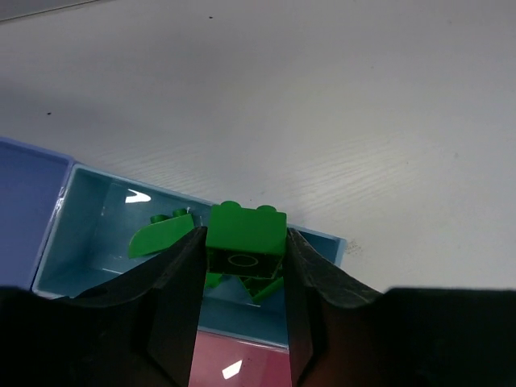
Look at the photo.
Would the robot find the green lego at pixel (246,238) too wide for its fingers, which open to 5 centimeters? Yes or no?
no
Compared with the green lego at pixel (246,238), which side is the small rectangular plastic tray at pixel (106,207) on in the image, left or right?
left
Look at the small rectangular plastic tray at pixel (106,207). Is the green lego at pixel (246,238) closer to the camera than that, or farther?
closer
